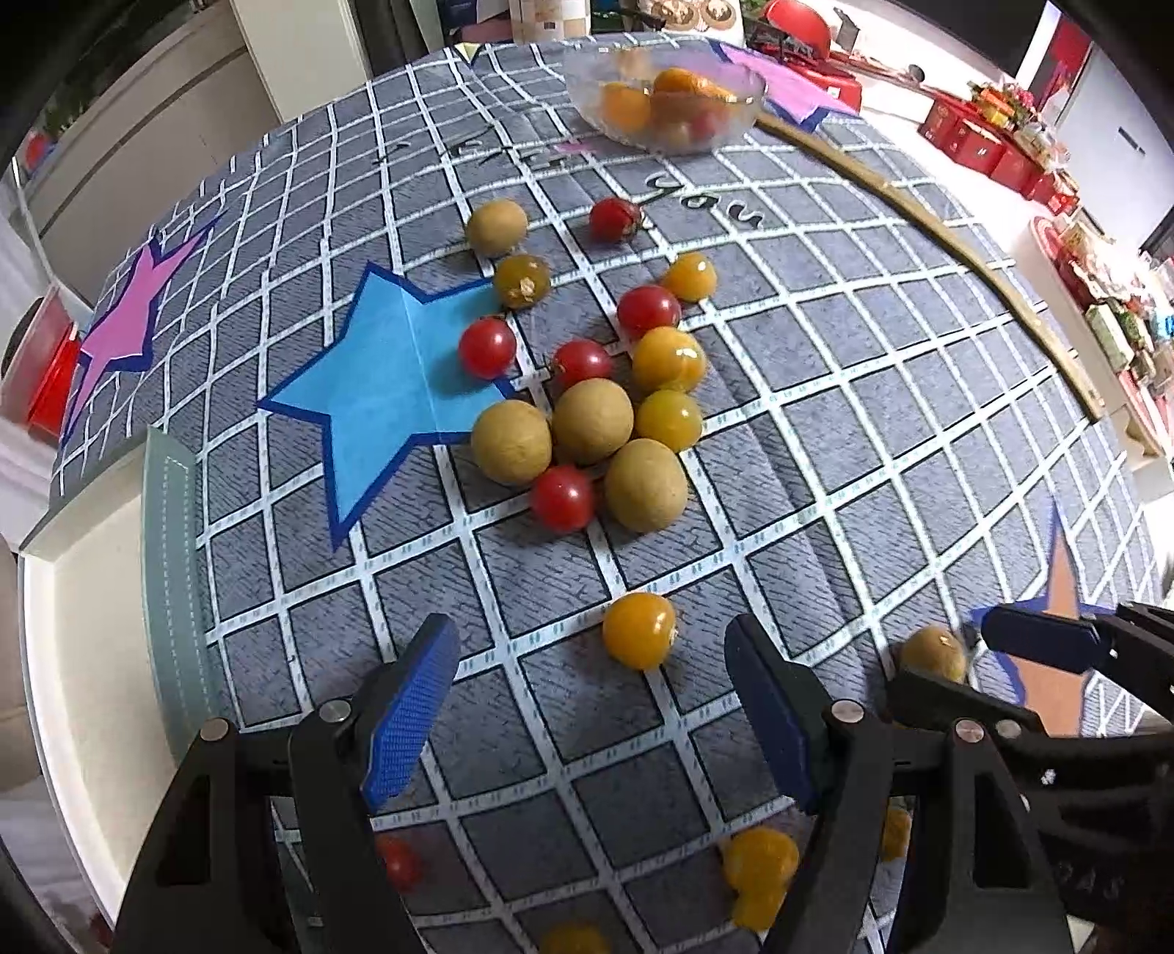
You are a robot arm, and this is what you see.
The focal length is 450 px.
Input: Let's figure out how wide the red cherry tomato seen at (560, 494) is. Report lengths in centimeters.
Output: 1.9 centimeters
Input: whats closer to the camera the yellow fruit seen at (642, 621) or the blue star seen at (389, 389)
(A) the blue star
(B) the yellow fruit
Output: (B)
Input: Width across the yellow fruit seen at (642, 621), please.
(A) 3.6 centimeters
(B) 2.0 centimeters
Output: (B)
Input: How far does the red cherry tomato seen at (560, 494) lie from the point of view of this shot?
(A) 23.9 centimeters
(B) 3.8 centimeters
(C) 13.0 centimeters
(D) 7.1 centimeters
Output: (C)
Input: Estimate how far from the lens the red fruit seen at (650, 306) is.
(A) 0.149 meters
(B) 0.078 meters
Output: (A)
